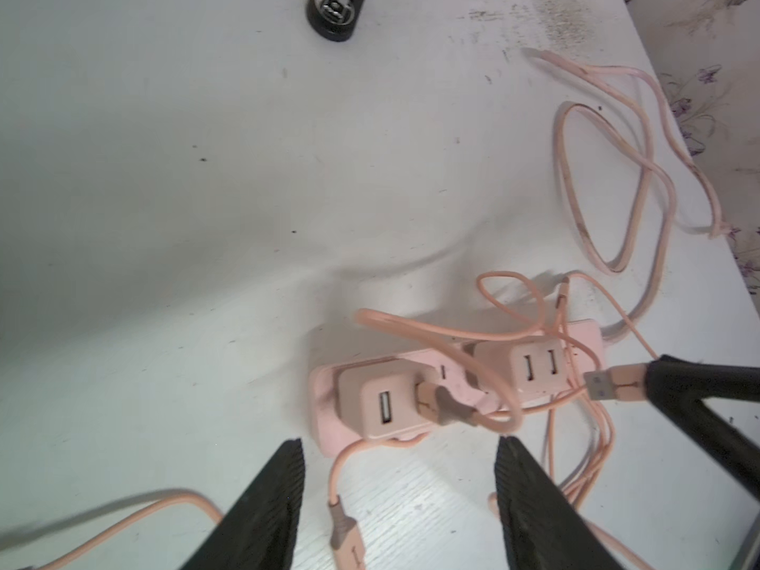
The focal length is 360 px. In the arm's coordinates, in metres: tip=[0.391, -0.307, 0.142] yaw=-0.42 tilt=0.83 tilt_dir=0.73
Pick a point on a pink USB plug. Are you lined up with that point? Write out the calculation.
Pink USB plug: pixel (614, 382)
Going straight down, the gripper lands at: (321, 410)
Error right in the image ≈ 0.114 m
Error up in the image ≈ 0.014 m
Image right, in the arm's axes = (cos(yaw), sin(yaw)) = (cos(-0.42), sin(-0.42)) = (0.913, -0.408)
Image up, in the arm's axes = (-sin(yaw), cos(yaw)) = (0.408, 0.913)
Move = error right × image right + error up × image up = 0.114 × (0.913, -0.408) + 0.014 × (0.408, 0.913) = (0.110, -0.034) m
Goal = tip + move = (0.391, -0.307) + (0.110, -0.034) = (0.501, -0.341) m
Length of the move = √(0.110² + (-0.034)²) = 0.115 m
Lined up (within 0.02 m)? 0.115 ≥ 0.02, so no
